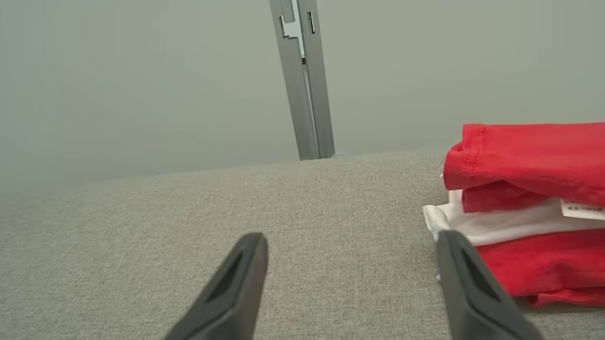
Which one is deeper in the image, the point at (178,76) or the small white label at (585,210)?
point at (178,76)
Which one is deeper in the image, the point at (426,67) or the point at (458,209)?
point at (426,67)
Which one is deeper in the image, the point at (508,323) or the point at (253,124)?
point at (253,124)
